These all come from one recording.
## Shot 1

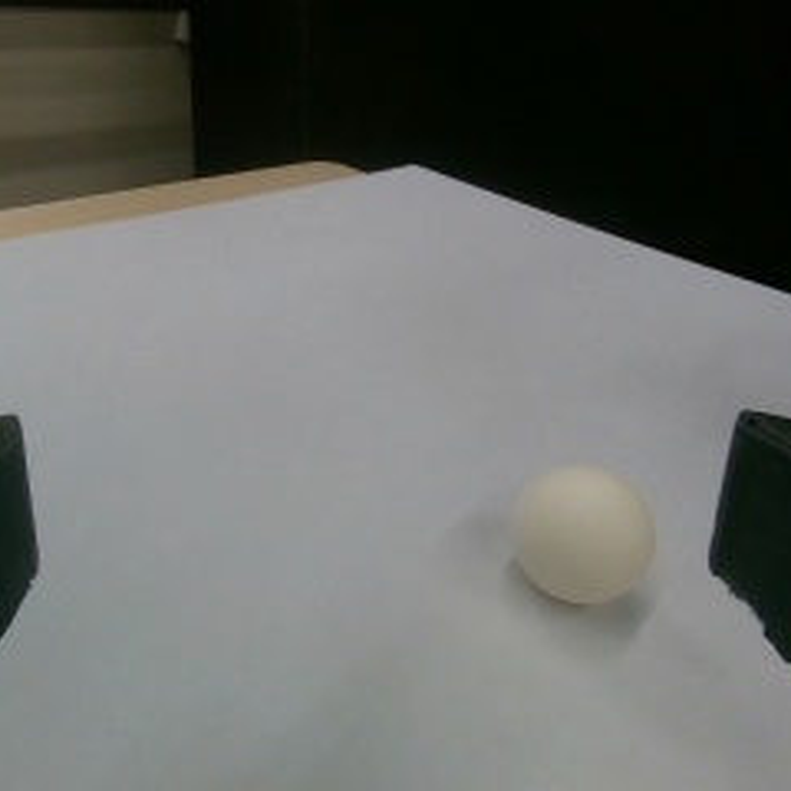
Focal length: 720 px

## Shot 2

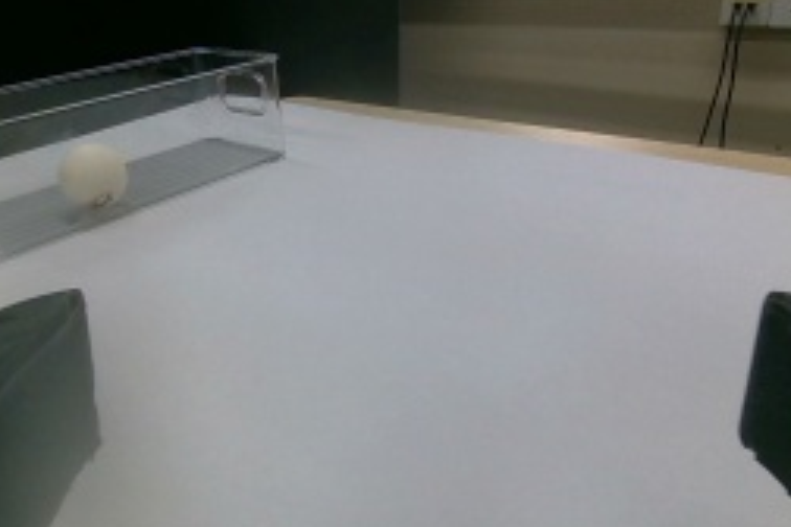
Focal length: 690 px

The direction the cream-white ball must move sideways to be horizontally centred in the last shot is right.
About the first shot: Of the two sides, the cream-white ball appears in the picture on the right.
